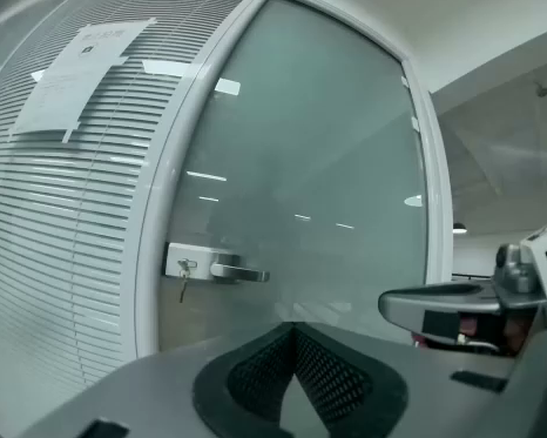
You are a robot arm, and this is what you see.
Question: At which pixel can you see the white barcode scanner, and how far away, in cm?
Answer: I can't find the white barcode scanner in this picture.

Question: Tell me if the handle @ 221,271 is nearer to the camera than 14 centimeters. True or false?
Answer: False

